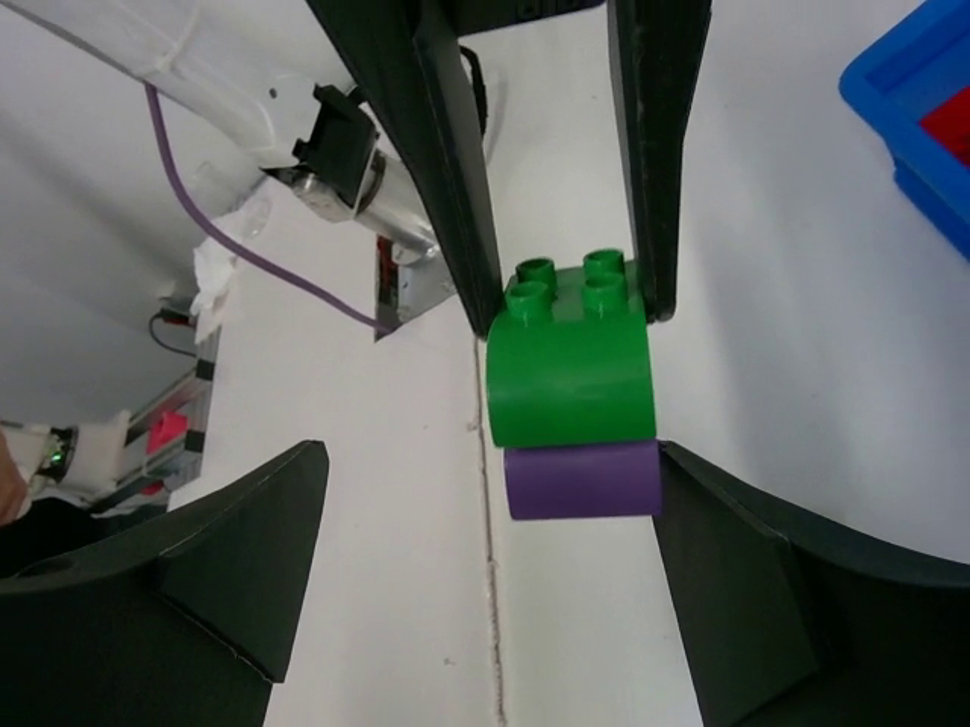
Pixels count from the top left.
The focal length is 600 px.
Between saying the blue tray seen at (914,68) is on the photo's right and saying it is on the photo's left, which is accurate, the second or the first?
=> The first
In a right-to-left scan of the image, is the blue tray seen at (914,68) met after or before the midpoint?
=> Before
